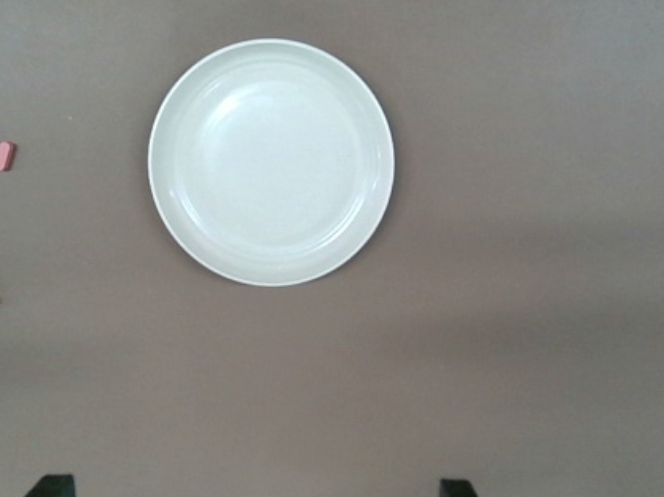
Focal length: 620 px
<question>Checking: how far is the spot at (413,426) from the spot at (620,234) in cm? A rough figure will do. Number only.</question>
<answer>25</answer>
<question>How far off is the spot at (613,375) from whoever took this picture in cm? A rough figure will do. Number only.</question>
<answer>58</answer>
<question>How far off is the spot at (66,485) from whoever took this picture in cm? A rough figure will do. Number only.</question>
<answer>14</answer>
